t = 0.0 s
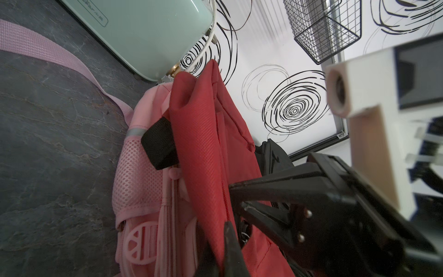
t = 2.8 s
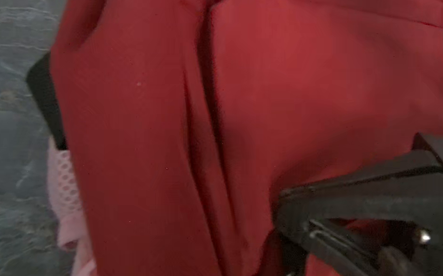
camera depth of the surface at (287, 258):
16.2 cm
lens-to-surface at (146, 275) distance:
9.1 cm
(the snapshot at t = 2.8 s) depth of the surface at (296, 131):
16.5 cm
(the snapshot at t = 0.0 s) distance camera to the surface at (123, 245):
13.5 cm
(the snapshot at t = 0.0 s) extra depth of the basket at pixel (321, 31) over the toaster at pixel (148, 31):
20.7 cm
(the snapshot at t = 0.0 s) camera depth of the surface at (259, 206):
13.7 cm
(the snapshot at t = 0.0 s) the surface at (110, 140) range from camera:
19.6 cm
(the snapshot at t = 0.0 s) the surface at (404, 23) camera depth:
48.7 cm
